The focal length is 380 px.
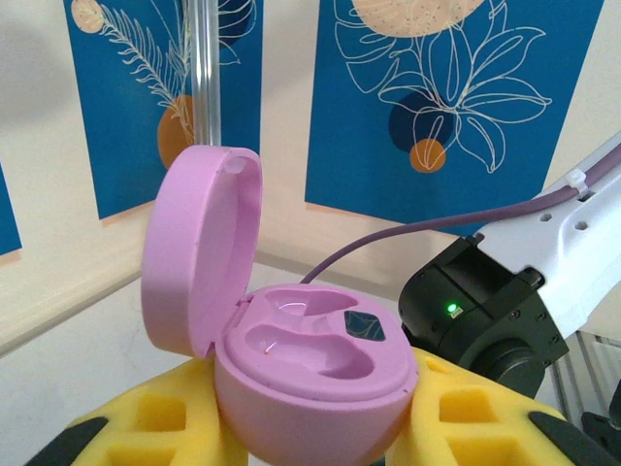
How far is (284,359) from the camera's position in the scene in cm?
7.5

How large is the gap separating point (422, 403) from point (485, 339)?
0.14m

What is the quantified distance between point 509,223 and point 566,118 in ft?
1.52

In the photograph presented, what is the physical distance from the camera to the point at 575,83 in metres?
0.55

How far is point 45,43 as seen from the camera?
1.655 ft

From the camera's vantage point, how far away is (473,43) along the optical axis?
58.9 cm

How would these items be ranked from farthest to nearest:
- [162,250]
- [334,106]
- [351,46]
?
[334,106] → [351,46] → [162,250]

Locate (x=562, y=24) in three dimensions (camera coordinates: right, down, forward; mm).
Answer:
(359, -295, 540)

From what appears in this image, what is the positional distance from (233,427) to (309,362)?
0.02 metres

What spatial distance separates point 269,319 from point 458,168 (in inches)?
25.43

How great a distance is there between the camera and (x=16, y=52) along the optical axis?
0.48 m

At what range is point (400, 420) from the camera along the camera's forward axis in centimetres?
6.8

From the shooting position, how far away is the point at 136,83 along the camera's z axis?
65.0cm

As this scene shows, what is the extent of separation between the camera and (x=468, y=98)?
2.023ft

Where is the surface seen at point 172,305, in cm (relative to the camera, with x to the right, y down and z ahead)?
(-2.5, 1.3, 6.7)

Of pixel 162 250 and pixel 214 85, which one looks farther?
pixel 214 85

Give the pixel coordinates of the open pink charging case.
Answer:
(310,374)

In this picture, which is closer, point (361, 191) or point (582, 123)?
point (582, 123)
